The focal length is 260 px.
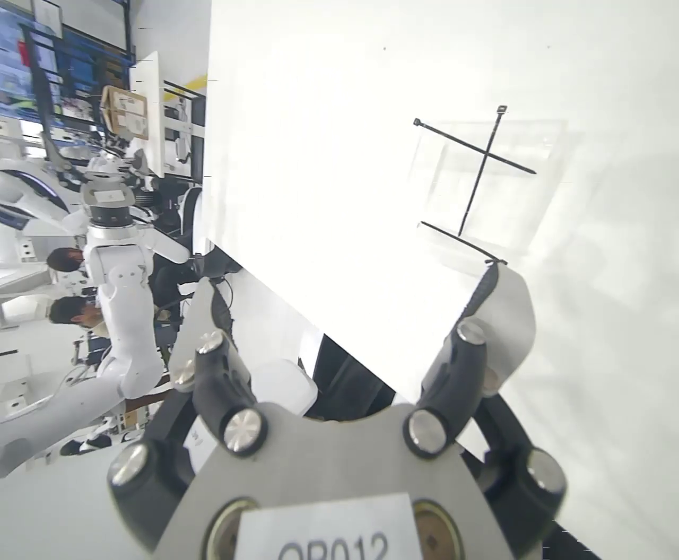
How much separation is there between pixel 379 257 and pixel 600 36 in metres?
0.226

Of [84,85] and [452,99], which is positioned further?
[84,85]

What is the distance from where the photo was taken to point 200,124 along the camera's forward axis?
217.7 centimetres

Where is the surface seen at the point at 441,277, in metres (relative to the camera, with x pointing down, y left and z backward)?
(0.008, -0.096, -0.235)

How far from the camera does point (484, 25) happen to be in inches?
7.67

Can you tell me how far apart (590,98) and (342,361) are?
88.9 centimetres

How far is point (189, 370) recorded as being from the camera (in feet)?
0.265

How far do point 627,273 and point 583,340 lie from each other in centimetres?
5.1

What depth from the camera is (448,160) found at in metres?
0.222

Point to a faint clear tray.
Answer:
(546, 154)

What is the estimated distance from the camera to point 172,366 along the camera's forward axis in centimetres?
8.5

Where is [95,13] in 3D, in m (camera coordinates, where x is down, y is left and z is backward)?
(-3.685, 3.591, -3.317)

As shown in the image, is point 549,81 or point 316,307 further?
point 316,307

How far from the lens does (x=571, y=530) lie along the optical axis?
179mm

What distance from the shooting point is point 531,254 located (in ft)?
0.609

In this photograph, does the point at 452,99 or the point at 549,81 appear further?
the point at 452,99

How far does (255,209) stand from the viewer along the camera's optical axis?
47.2cm

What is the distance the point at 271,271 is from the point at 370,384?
21.82 inches
